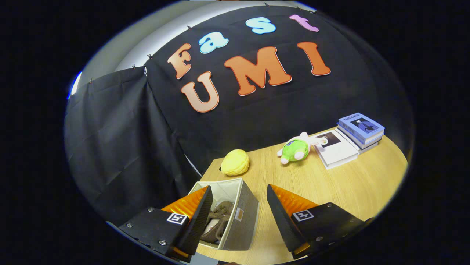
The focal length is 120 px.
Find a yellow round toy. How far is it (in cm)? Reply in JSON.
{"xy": [235, 162], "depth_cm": 57.5}
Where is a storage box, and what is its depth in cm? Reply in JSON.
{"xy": [235, 217], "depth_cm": 20.9}
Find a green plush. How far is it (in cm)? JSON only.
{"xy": [295, 149], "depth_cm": 44.8}
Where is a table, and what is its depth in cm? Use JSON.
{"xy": [330, 184], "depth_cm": 29.3}
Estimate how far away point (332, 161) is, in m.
0.34
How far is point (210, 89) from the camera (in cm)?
76.5
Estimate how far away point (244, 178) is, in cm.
54.7
